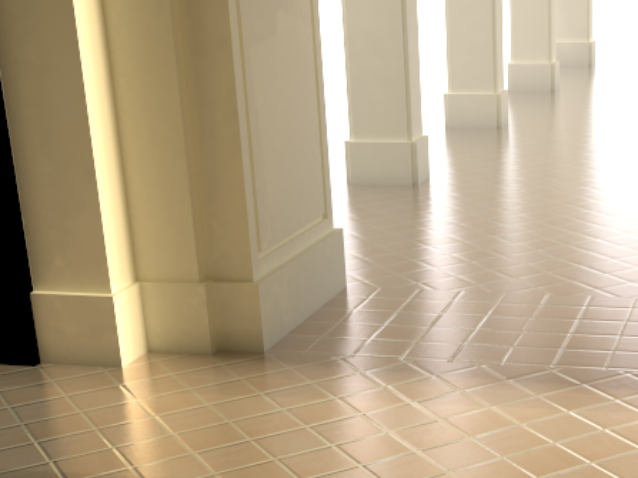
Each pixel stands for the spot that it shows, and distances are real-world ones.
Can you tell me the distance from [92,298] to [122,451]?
57.0 inches

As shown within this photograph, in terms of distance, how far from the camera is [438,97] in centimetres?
1931

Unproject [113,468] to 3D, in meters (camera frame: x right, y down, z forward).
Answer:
(-0.96, 1.08, 5.96)

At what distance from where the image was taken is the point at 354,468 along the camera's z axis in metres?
5.74

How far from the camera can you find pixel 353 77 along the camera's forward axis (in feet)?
41.0

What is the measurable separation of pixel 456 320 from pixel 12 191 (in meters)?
2.74

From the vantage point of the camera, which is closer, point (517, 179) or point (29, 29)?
point (29, 29)

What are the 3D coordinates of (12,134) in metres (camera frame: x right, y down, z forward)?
(-1.69, -0.56, 7.37)

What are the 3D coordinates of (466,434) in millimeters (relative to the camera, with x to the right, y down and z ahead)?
(716, 955, 6051)

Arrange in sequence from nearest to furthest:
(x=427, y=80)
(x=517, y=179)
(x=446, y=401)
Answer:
(x=446, y=401), (x=517, y=179), (x=427, y=80)

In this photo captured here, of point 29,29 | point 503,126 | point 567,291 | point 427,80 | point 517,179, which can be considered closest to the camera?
point 29,29

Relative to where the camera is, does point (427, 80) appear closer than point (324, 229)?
No

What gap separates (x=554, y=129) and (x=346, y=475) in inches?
421

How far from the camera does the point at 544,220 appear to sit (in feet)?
34.9

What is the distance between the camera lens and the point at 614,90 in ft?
63.1

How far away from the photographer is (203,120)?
739 centimetres

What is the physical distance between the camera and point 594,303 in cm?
813

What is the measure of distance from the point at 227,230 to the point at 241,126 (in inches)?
24.2

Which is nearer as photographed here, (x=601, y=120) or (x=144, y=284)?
(x=144, y=284)

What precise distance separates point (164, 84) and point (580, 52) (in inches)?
662

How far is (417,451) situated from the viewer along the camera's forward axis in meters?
5.88

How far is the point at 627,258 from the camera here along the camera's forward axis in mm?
9201

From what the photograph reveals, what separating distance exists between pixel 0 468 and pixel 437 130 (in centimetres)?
1068
